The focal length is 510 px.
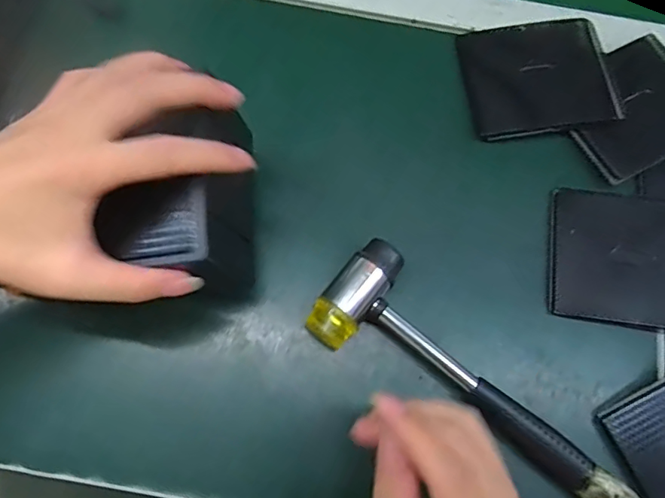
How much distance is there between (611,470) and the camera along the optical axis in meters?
0.351

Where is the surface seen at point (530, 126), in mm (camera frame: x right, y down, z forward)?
(157, -97, 408)

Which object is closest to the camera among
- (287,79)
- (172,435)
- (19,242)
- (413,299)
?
(19,242)

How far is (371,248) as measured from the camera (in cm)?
36.2

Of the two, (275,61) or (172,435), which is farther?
(275,61)

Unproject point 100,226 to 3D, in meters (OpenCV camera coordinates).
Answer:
(-0.118, -0.012, 0.255)

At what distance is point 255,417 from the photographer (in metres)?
0.345

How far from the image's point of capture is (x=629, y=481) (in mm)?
352

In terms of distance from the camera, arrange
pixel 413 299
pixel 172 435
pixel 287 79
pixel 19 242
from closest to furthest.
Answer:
pixel 19 242 → pixel 172 435 → pixel 413 299 → pixel 287 79

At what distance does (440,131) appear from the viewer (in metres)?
0.411

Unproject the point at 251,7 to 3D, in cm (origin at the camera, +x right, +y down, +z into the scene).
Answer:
(-7.0, -20.9, 43.6)

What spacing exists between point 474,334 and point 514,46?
242 millimetres

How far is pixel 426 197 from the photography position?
0.398 m

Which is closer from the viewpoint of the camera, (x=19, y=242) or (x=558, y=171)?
(x=19, y=242)

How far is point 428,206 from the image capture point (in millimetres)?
396

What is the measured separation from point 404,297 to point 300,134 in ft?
0.505

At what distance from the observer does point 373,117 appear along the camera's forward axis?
0.414m

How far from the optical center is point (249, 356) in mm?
359

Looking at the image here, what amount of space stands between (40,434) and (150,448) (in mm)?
78

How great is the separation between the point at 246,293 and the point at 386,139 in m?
0.165

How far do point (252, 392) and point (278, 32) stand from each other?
296 mm

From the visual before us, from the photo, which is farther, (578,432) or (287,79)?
(287,79)
